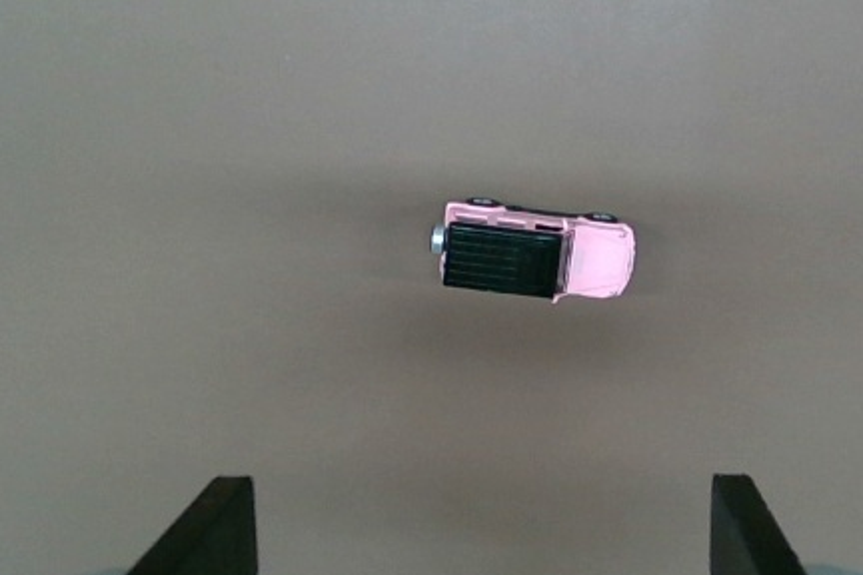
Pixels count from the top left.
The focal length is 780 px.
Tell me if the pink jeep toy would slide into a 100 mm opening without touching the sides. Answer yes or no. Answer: Yes
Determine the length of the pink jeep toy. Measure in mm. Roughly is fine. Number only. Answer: 130
